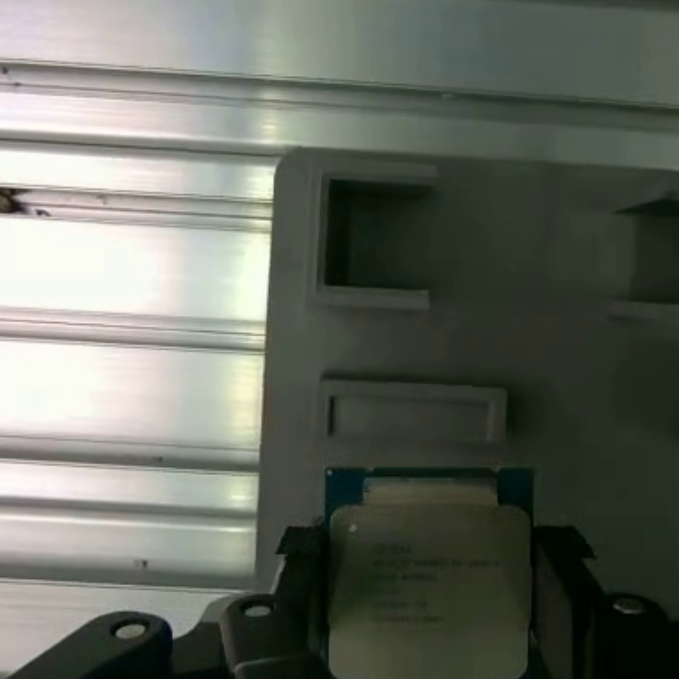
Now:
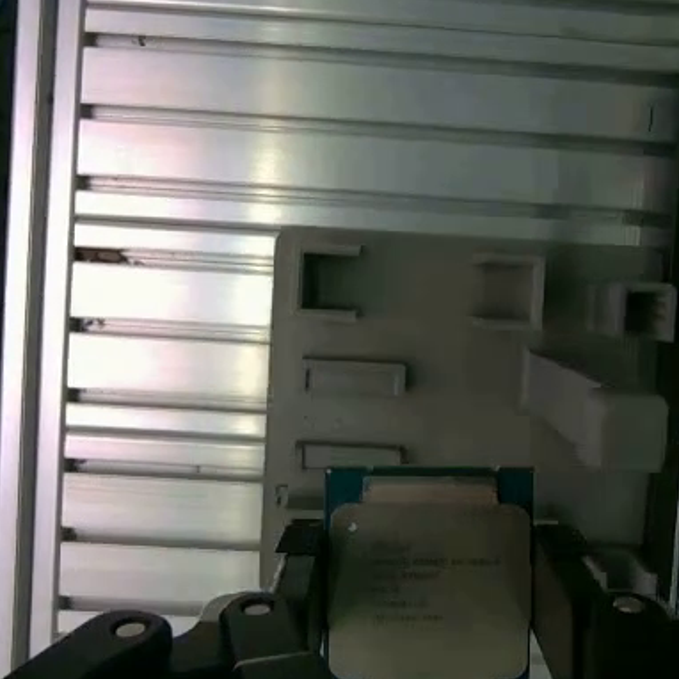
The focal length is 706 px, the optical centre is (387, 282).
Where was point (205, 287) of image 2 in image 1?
[157, 253]
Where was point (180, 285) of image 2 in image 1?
[114, 250]
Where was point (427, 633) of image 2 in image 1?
moved
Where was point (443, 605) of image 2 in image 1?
moved
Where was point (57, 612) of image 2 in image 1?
out of view
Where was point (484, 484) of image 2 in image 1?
on the gripper
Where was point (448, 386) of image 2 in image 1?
[577, 425]
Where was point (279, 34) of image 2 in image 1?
out of view
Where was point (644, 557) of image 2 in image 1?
out of view
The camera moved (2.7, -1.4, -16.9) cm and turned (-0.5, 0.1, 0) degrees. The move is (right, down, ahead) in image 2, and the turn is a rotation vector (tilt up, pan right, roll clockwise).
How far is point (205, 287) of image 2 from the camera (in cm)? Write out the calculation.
In image 1: (157, 253)
Lens distortion: small
With the camera's turn undone = (157, 253) rotated by (0.5, -0.1, 0) degrees = (156, 247)
Parallax in x = 156 - 205 = -49 px
Pixels from centre = 156 - 387 = -231 px
Depth = (focal length * move right - pixels from centre * move ahead) / parallax = (706 * 2.7 - (-231) * (-16.9)) / (-49) = (1906.2 - 3903.9) / (-49) = -1997.7 / (-49) = 40.8 cm
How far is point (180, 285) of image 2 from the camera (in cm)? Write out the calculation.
In image 1: (114, 250)
Lens distortion: small
With the camera's turn undone = (114, 250) rotated by (0.5, -0.1, 0) degrees = (112, 244)
Parallax in x = 112 - 180 = -68 px
Pixels from centre = 112 - 387 = -275 px
Depth = (focal length * move right - pixels from centre * move ahead) / parallax = (706 * 2.7 - (-275) * (-16.9)) / (-68) = (1906.2 - 4647.5) / (-68) = -2741.3 / (-68) = 40.3 cm
